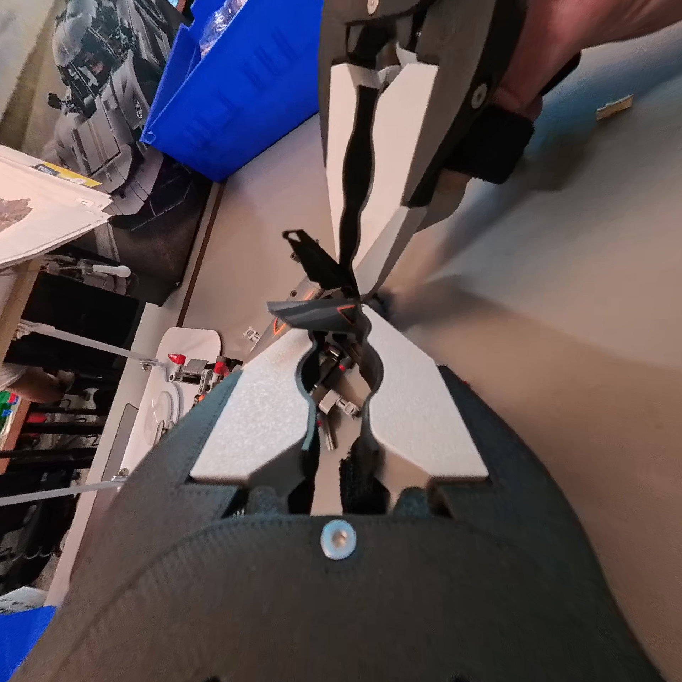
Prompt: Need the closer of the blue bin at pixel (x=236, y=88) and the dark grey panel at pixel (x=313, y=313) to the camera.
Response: The dark grey panel.

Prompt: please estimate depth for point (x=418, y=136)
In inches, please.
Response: 3.9 inches.

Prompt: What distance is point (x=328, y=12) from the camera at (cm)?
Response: 11.9 centimeters.

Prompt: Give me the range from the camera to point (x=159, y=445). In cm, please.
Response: 6.9 centimeters.

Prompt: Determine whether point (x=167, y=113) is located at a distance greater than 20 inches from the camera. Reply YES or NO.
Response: NO.

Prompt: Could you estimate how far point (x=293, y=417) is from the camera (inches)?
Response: 3.0 inches.

